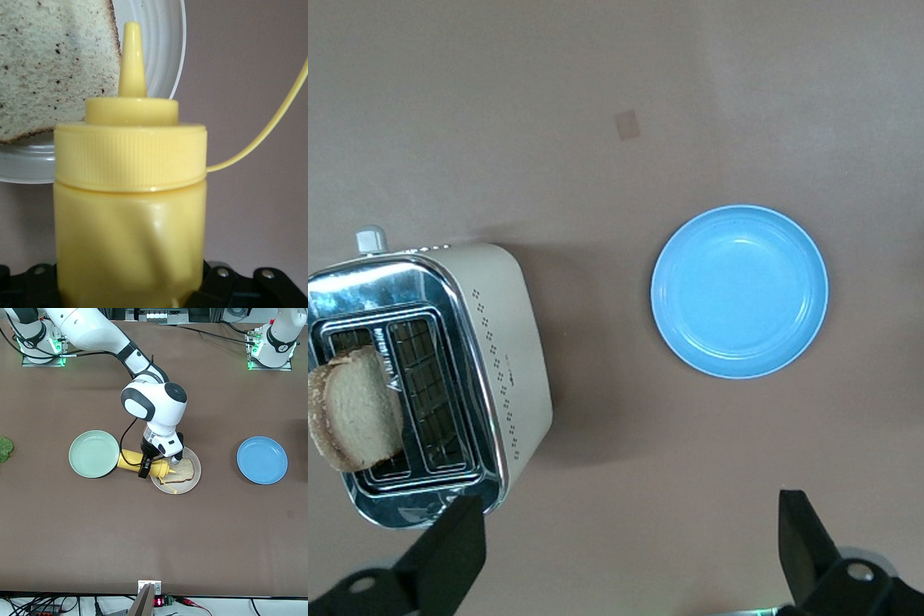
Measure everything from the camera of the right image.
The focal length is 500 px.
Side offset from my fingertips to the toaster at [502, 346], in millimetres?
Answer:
Left 146 millimetres
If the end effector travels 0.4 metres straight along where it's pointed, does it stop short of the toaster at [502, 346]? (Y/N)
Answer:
N
